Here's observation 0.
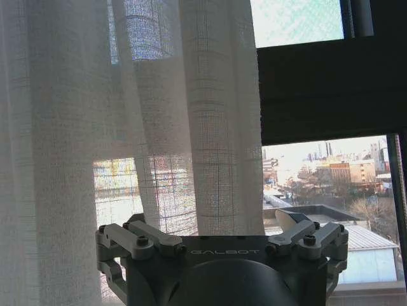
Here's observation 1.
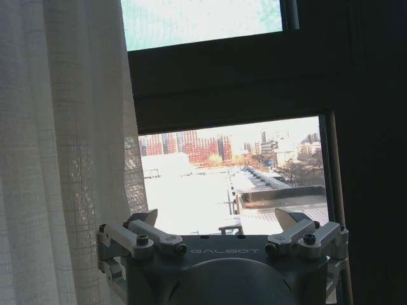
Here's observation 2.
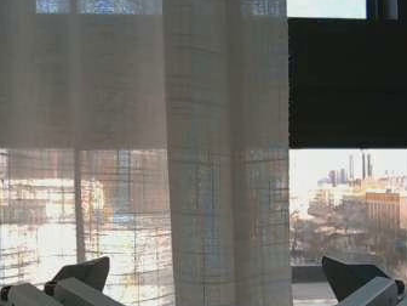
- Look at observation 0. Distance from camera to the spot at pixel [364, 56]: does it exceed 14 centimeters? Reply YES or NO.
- YES.
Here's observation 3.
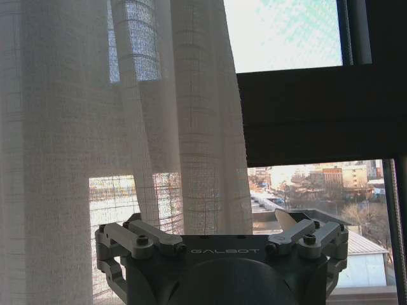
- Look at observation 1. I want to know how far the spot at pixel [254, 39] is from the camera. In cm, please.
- 37.4 centimeters.
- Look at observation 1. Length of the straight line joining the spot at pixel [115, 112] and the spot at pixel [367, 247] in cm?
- 41.0 centimeters.
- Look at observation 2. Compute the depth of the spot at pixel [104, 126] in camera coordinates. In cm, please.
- 38.5 centimeters.
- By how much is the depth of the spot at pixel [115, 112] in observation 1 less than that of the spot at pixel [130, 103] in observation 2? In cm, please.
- 7.4 centimeters.
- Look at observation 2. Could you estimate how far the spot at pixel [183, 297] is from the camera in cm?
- 37.5 centimeters.
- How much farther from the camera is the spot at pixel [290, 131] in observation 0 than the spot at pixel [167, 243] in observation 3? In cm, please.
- 21.1 centimeters.
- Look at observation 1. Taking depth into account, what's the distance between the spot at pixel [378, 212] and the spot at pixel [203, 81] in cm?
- 32.7 centimeters.
